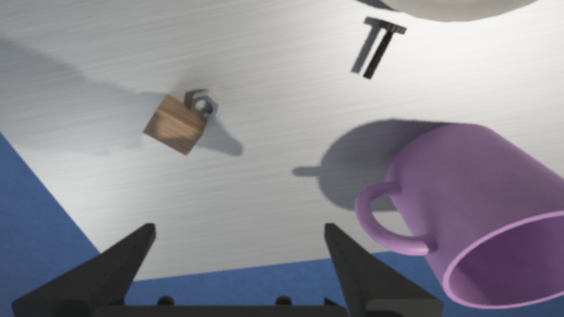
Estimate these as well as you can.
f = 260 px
Query: left or right to line up w/ the block?
[A] right [B] left
Result: B
Query: left or right to line up w/ the mug?
[A] right [B] left
Result: A
Query: left or right to line up w/ the bolt?
[A] right [B] left
Result: A
Query: left or right to line up w/ the nut near (202, 111)?
[A] right [B] left
Result: B
Query: left or right to line up w/ the point at (454, 108)?
[A] right [B] left
Result: A
Query: vertical gripper-frame offset to the mug (mm)?
Result: 12mm up
Query: In the gripper's own coordinates, how far up or down is the block from its approach axis?
[A] 48mm down [B] 48mm up
Result: B
Query: Homework: in the wrist camera image, how far above or below the gripper axis is the bolt?
[A] 93mm up [B] 93mm down
Result: A
